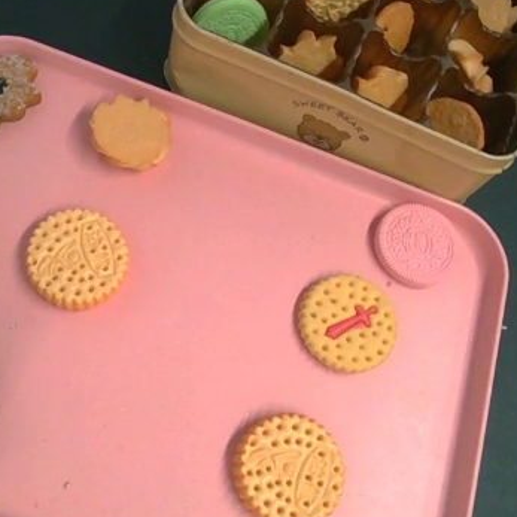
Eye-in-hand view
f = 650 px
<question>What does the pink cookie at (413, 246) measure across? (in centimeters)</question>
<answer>4.1 cm.</answer>
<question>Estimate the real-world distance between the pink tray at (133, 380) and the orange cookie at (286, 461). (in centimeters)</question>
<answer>7.5 cm.</answer>
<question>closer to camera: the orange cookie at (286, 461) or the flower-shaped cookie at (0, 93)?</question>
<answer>The orange cookie.</answer>
